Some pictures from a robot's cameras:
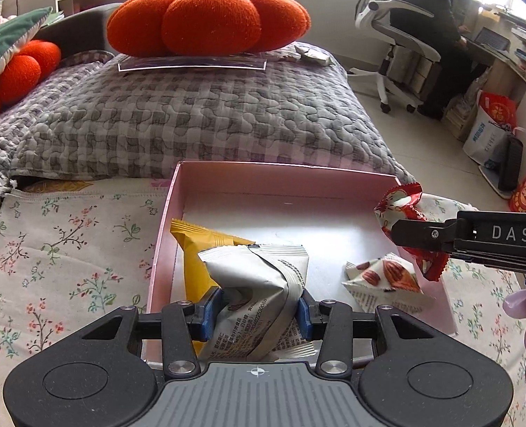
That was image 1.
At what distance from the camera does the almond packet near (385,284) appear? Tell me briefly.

Approximately 18 cm.

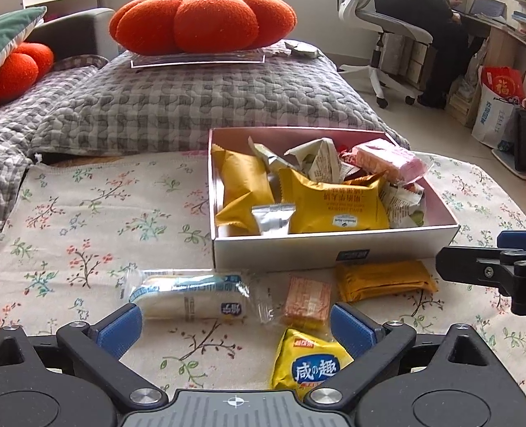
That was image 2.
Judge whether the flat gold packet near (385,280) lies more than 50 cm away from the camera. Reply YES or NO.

NO.

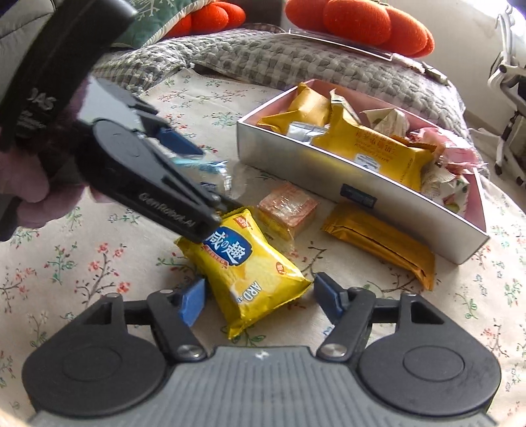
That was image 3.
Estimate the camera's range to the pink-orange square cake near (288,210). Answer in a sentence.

I'd estimate 18 cm.

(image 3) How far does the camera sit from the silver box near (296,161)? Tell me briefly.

Close to 20 cm.

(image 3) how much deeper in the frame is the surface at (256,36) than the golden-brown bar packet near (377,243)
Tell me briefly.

25 cm behind.

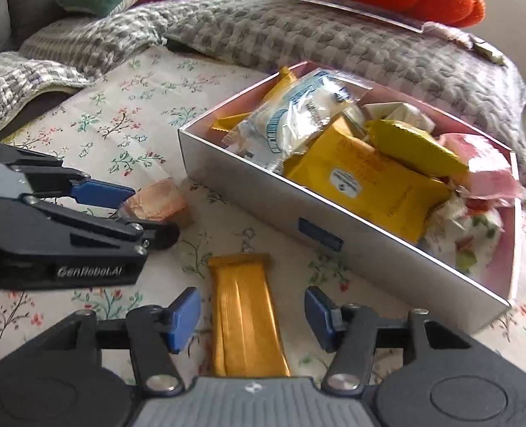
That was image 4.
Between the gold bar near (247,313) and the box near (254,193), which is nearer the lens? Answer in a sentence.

The gold bar is closer to the camera.

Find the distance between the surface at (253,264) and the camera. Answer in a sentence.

It's 18 cm away.

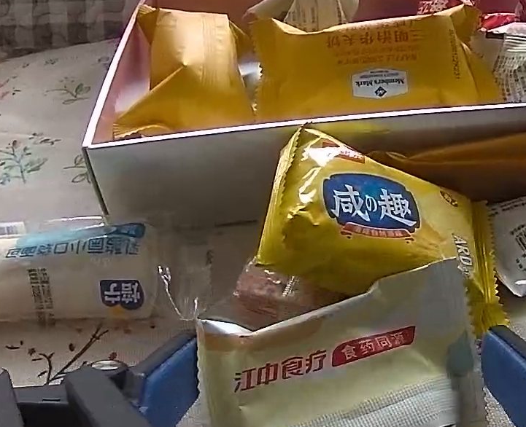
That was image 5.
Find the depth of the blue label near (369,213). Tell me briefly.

Roughly 16 cm.

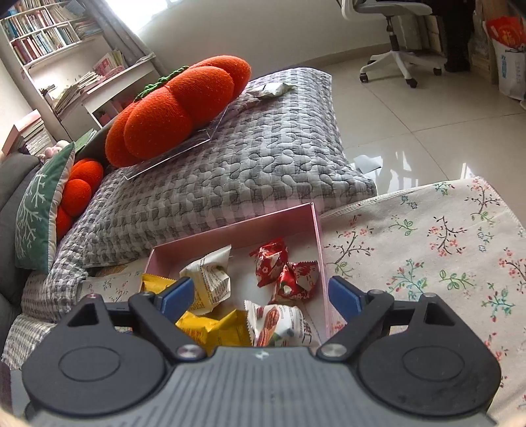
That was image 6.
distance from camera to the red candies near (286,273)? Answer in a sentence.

Its depth is about 24 cm.

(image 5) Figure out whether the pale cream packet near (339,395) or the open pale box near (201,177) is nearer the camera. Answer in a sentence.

The pale cream packet is nearer.

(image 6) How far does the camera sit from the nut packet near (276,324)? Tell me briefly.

Depth: 19 cm.

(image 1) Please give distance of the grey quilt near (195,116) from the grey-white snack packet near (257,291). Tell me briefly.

Close to 23 cm.

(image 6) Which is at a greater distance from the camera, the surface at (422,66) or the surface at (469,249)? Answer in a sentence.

The surface at (422,66) lies farther out.

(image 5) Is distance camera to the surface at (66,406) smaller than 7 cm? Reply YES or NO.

NO.

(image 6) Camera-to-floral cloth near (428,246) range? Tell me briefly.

Close to 22 cm.

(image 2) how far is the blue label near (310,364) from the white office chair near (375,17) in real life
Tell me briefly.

Looks like 164 cm.

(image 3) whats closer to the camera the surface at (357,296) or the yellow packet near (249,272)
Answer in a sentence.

That's the surface at (357,296).

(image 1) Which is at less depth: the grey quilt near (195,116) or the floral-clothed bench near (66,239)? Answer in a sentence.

The floral-clothed bench is the nearer one.

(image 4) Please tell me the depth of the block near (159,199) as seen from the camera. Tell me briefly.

About 20 cm from the camera.

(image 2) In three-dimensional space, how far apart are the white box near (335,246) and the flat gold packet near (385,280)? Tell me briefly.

6 cm or so.

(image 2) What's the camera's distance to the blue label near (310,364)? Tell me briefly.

Maybe 19 cm.

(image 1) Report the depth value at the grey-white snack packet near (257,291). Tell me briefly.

Looks like 12 cm.

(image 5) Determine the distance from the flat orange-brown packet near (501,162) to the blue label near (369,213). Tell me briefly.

About 7 cm.

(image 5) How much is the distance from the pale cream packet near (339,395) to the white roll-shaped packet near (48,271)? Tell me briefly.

Estimated: 12 cm.

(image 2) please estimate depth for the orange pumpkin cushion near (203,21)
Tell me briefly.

Roughly 40 cm.

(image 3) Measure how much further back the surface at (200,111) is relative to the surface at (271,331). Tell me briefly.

Something like 17 cm.

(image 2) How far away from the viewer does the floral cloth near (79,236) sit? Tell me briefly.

28 cm.

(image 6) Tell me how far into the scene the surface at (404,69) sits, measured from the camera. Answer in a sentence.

The depth is 99 cm.

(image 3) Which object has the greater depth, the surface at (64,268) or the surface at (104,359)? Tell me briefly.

The surface at (64,268), by depth.

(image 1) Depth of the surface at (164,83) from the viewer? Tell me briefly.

Estimated at 31 cm.

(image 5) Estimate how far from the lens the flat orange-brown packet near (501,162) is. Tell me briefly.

Somewhere near 19 cm.

